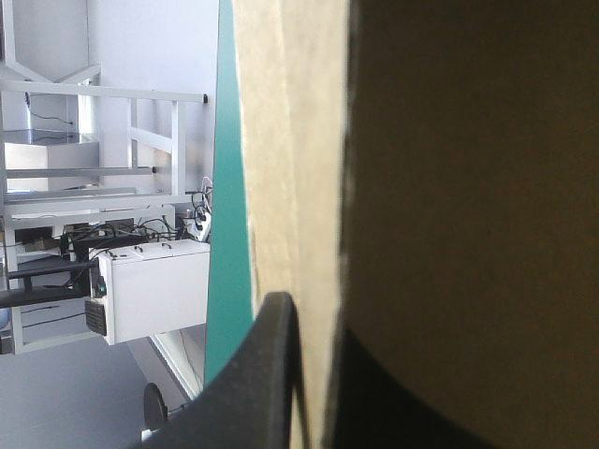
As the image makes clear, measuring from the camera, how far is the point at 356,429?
0.062 meters

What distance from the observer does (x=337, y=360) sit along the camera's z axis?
82 mm

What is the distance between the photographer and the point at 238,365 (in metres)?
0.082

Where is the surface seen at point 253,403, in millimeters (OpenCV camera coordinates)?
(-6, 30, 70)

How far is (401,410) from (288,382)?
0.98 inches

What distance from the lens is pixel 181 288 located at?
105.78 inches

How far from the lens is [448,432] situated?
0.061 metres

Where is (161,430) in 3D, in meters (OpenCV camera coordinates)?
(-0.018, 0.031, 0.063)

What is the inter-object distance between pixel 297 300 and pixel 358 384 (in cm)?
3.5

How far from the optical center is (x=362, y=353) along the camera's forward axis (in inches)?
3.36

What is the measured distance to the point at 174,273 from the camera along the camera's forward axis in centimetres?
265.3

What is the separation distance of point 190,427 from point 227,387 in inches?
0.47

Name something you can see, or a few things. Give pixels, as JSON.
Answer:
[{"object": "board", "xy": [291, 140]}]

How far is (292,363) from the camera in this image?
9.7 cm
